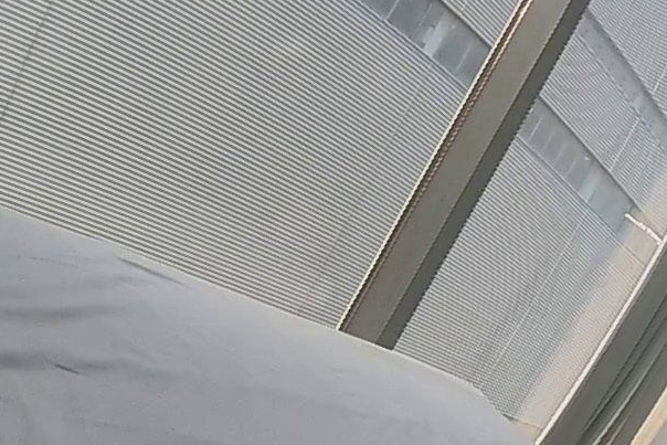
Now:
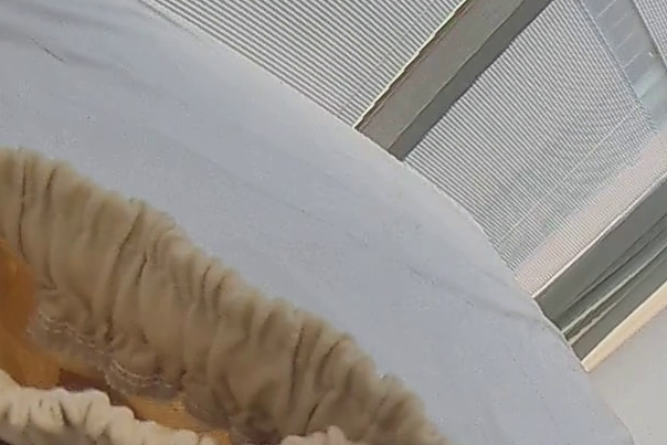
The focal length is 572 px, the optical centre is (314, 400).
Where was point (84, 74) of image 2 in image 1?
[100, 382]
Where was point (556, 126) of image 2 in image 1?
[526, 274]
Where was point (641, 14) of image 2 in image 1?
[580, 150]
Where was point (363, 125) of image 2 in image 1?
[349, 321]
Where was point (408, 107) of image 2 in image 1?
[390, 291]
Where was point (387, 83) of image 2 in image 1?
[365, 271]
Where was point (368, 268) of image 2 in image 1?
out of view
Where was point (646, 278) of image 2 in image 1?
[646, 390]
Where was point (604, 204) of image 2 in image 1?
[588, 330]
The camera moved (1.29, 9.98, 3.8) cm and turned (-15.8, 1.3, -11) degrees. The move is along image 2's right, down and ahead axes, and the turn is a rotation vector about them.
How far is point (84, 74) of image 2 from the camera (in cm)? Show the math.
Match in image 1: (100, 382)
Lens distortion: too large to triangulate
Estimated depth ≈ 46.5 cm
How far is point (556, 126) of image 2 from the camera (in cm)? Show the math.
Match in image 1: (526, 274)
Lens distortion: too large to triangulate
Estimated depth ≈ 153.2 cm
